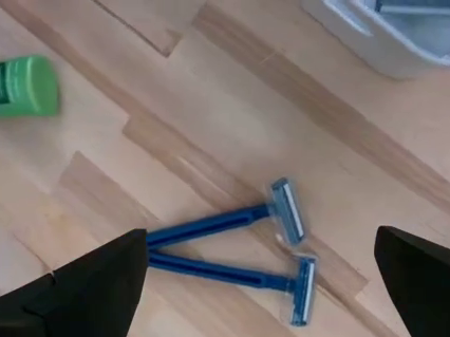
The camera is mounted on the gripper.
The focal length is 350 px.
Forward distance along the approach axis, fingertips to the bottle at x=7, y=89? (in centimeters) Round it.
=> 13 centimeters.
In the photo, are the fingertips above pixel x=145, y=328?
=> Yes.
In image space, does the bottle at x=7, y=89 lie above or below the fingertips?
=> In the 2D image, the bottle at x=7, y=89 is above the fingertips.
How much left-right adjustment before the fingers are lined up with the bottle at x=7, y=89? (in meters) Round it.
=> That's 0.15 meters to the left.
